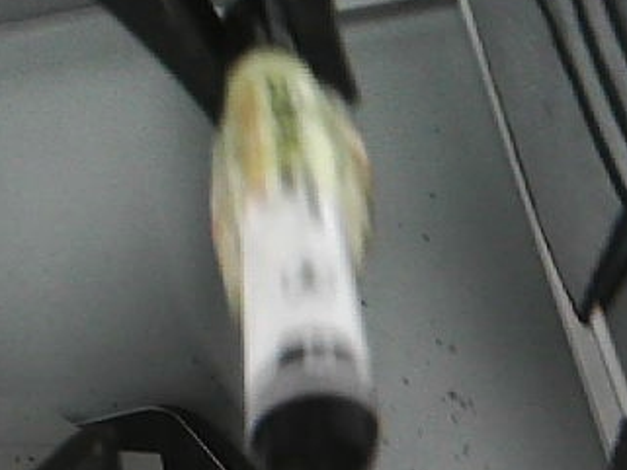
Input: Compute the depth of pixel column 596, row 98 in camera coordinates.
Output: About 0.523 meters
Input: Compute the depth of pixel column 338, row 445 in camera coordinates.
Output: About 0.103 meters
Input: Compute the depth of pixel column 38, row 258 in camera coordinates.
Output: About 1.173 meters
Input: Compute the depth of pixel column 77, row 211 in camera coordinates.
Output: About 1.199 meters
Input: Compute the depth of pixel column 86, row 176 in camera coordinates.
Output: About 1.221 meters
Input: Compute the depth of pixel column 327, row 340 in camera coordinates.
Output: About 0.110 meters
